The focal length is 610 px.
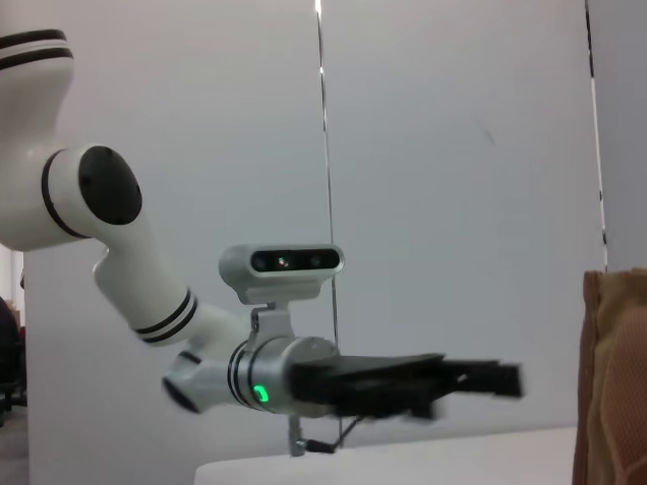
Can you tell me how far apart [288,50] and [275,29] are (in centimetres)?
3.4

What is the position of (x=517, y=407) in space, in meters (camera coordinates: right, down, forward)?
(0.279, 0.237, 0.890)

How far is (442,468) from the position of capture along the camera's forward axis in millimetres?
759

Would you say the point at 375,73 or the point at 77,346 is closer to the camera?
the point at 77,346

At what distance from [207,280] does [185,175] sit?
149mm

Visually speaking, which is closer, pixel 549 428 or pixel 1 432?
pixel 549 428

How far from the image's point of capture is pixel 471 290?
2.942 ft

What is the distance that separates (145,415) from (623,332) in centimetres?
69.4

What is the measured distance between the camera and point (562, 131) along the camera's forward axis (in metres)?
0.935

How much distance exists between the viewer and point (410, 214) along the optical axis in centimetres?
89.5

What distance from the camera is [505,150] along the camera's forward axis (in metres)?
0.921

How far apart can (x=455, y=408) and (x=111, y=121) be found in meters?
0.625

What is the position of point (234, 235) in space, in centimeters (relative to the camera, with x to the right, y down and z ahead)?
(-12.5, -1.0, 86.3)

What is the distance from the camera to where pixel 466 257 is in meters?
0.900

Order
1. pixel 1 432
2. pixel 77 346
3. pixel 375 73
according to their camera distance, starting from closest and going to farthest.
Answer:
1. pixel 77 346
2. pixel 375 73
3. pixel 1 432

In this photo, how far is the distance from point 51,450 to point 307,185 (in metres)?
0.488

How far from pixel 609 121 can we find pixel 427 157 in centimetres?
27.6

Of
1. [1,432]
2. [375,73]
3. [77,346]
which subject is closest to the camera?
[77,346]

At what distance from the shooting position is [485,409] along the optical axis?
885mm

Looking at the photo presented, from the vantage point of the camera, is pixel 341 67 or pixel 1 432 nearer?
pixel 341 67

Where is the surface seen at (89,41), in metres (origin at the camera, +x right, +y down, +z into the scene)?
(-0.320, -0.275, 0.854)

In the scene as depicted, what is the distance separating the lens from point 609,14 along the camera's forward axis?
91.1cm

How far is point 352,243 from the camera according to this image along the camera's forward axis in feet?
2.889
